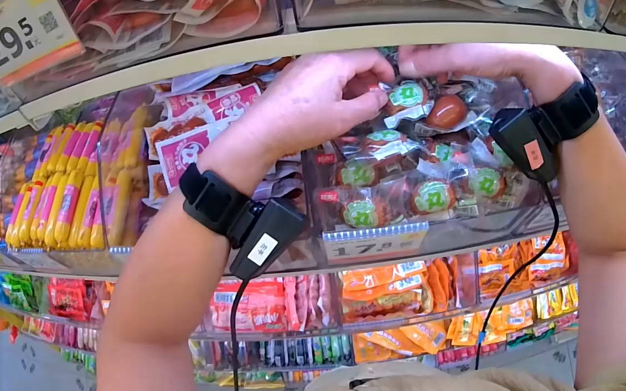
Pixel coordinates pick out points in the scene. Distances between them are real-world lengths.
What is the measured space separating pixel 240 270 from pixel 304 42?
17.3 cm

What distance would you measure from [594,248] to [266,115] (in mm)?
303

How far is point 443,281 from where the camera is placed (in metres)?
0.509

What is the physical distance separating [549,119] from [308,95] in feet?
0.626

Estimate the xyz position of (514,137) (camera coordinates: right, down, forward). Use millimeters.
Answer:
(154, -43, 225)

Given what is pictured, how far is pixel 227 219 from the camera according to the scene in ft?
0.817

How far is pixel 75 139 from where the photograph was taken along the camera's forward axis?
1.369ft

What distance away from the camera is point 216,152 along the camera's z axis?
24.2 centimetres

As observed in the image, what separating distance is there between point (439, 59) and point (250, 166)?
0.170m

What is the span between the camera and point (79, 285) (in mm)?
583

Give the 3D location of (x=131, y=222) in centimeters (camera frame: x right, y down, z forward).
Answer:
(-21.9, 3.6, 36.9)

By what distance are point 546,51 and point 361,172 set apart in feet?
0.611

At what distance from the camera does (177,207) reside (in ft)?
0.790

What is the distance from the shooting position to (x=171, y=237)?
0.776 ft

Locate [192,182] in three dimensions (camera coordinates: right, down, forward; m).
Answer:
(-0.090, -0.008, 0.241)

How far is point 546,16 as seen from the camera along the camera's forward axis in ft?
0.496

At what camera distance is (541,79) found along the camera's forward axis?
201 mm
